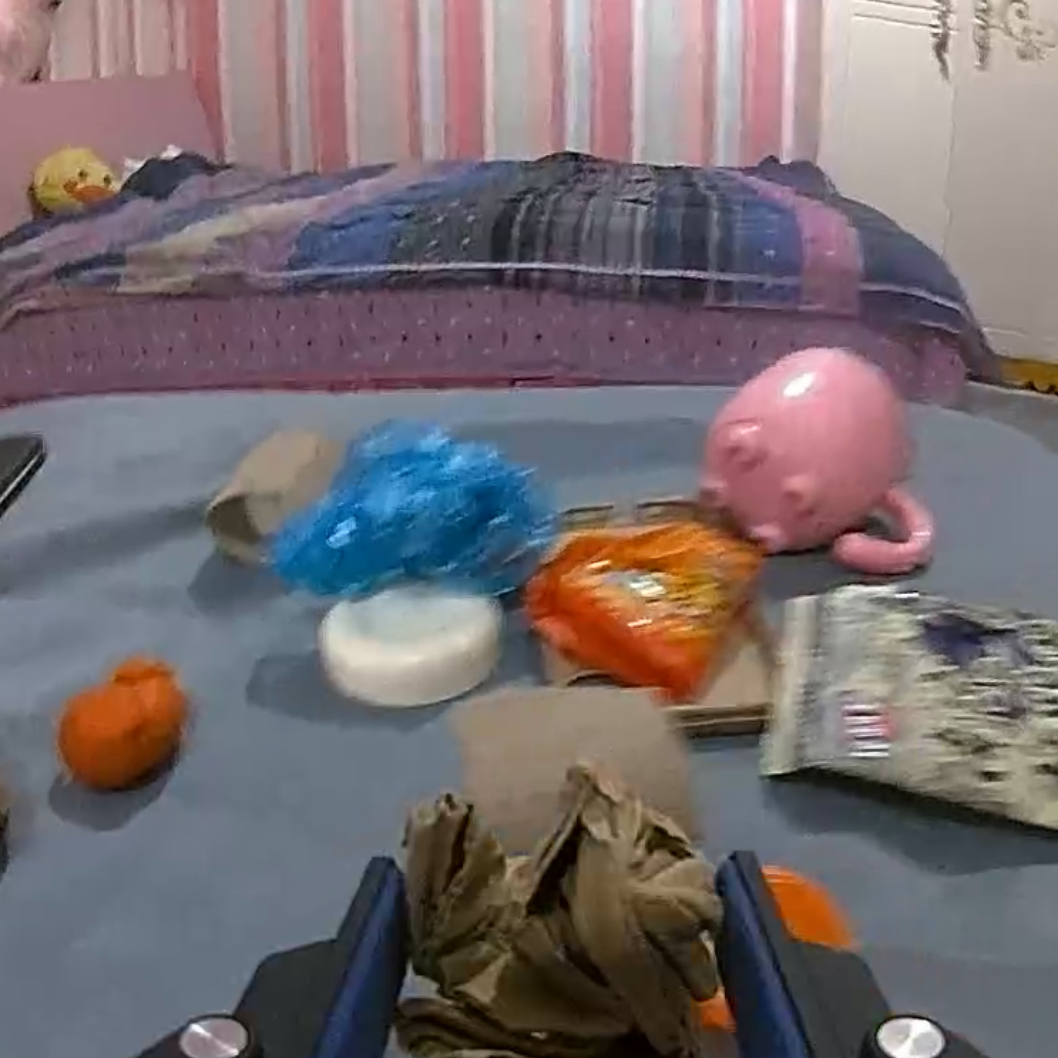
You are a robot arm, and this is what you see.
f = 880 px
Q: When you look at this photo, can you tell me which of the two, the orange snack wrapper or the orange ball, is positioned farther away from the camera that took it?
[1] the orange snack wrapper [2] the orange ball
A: 1
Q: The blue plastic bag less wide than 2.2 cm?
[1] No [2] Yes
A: 1
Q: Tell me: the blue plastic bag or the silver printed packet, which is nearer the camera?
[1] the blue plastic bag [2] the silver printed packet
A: 2
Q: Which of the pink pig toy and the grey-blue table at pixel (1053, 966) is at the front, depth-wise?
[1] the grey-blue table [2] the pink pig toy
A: 1
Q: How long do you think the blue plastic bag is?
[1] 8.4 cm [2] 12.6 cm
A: 1
